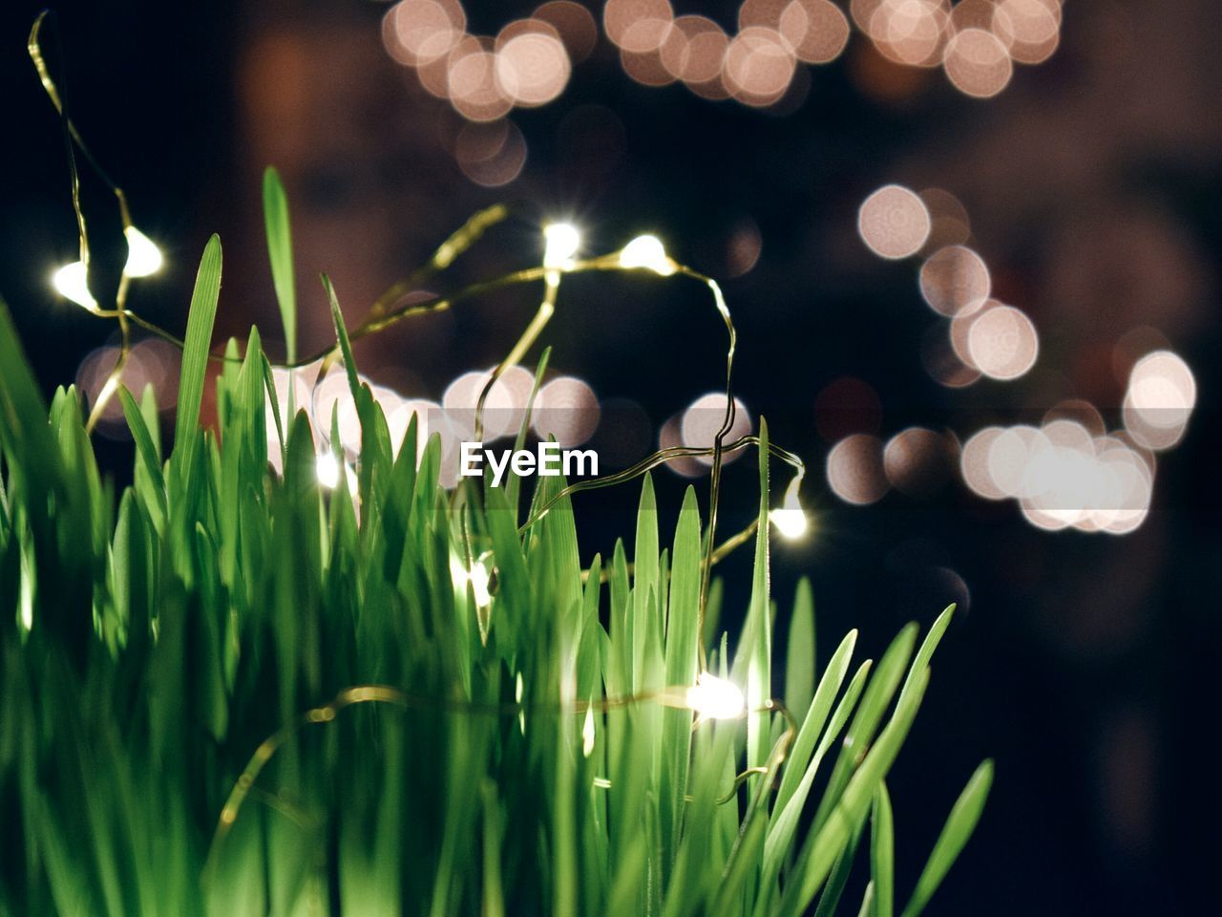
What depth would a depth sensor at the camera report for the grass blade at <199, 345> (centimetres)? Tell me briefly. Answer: Estimated at 27 cm.
